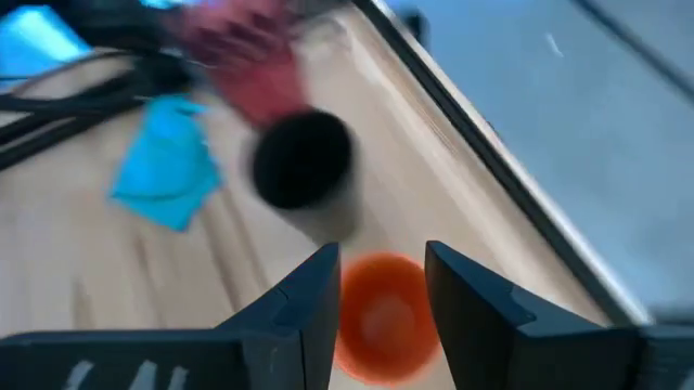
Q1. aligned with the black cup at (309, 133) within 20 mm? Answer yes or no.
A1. no

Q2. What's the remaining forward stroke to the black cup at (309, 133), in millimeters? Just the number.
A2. 217

